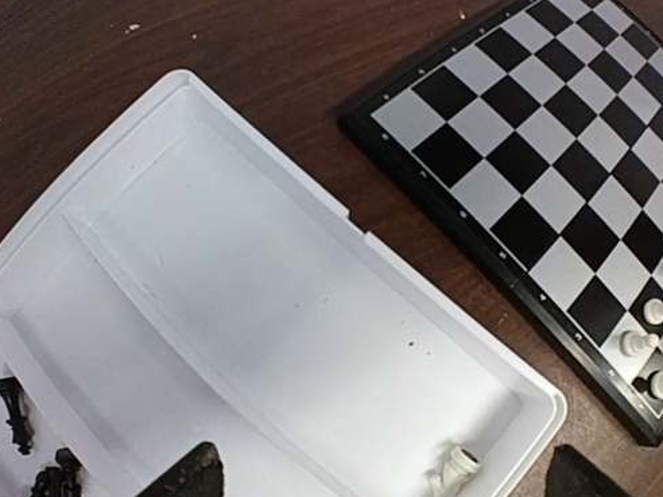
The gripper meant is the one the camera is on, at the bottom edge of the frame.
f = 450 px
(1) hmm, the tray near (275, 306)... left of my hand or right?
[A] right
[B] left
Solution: B
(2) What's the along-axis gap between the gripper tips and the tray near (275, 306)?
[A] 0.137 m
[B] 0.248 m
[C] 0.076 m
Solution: A
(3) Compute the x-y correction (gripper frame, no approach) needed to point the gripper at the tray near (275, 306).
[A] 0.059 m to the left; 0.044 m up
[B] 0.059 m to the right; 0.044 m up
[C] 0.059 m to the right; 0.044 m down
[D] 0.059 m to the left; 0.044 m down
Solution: D
